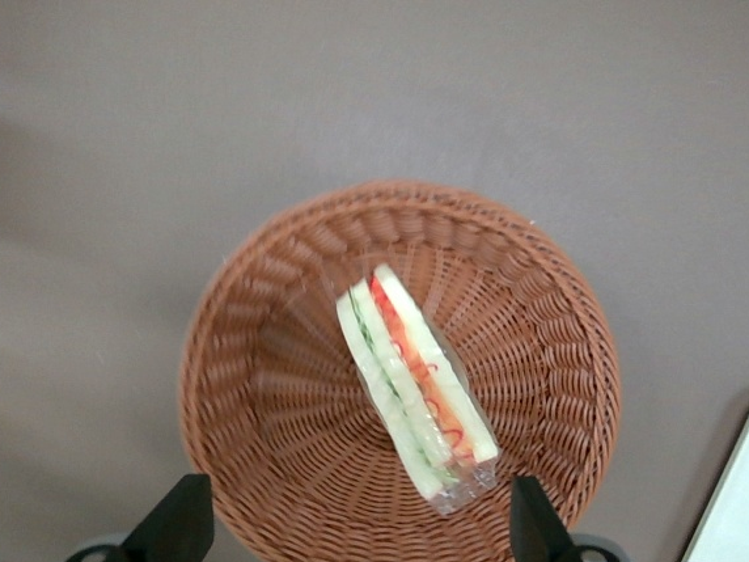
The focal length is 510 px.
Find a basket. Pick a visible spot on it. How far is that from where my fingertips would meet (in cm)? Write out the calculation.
Where the fingertips would meet: pixel (365, 484), depth ~ 16.3 cm
Basket: pixel (267, 431), depth ~ 38.4 cm
Forward = object depth - fingertip depth = 38.4 - 16.3 = 22.1 cm
Right of the fingertips ~ -9.0 cm
Down from the fingertips ~ 3.1 cm
Total distance = sqrt(forward**2 + right**2 + down**2) = sqrt(22.1**2 + (-9.0)**2 + 3.1**2) = 24.1 cm
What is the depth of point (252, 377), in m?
0.376
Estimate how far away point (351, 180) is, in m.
0.368
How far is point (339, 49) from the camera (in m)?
0.355
